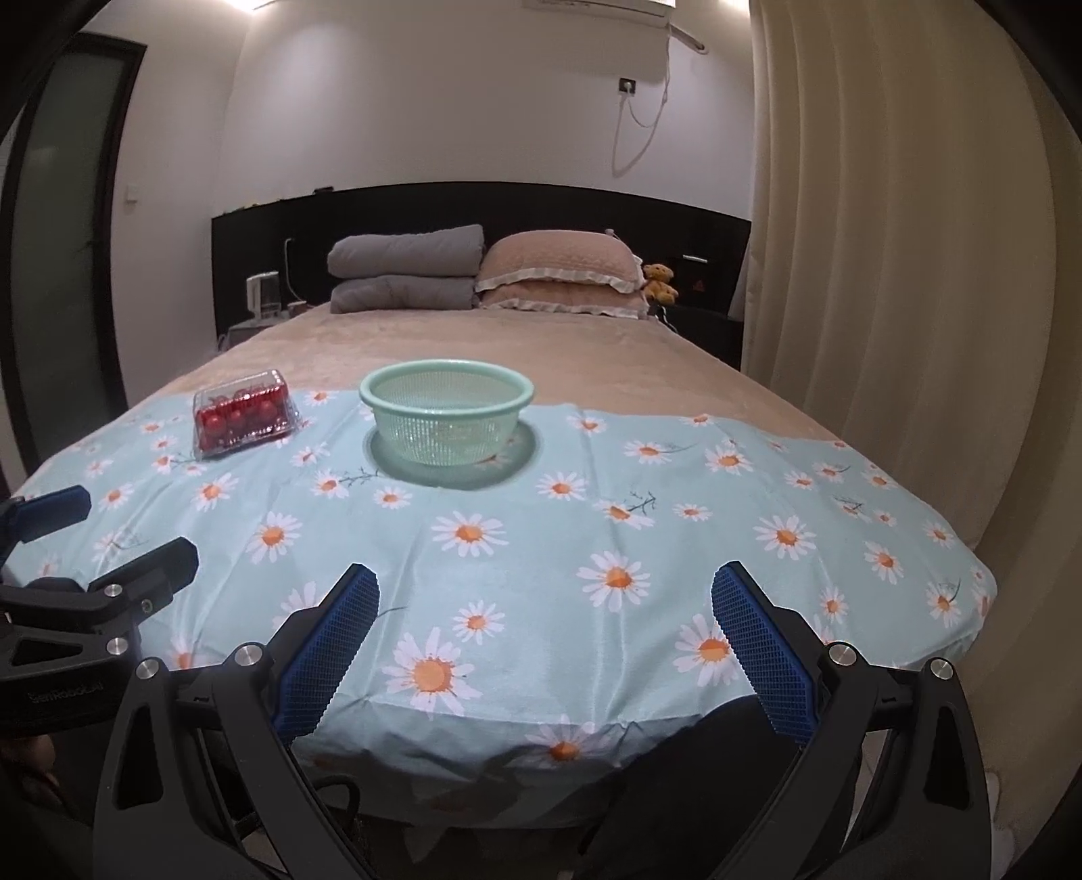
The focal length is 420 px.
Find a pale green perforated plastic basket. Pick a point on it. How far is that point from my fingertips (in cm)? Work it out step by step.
Where the fingertips would meet: at (542, 565), depth ≈ 12.9 cm
Pale green perforated plastic basket: at (448, 413), depth ≈ 39.9 cm
Ahead = object depth - fingertip depth = 39.9 - 12.9 = 27.0 cm
Right of the fingertips ≈ -9.0 cm
Down from the fingertips ≈ -7.2 cm
Distance = √(ahead² + right² + down²) = √(27.0² + (-9.0)² + (-7.2)²) = 29.4 cm
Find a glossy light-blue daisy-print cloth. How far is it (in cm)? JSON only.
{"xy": [546, 637], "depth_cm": 27.1}
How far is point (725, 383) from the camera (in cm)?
89.1
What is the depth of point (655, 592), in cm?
30.6
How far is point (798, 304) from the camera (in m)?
1.345
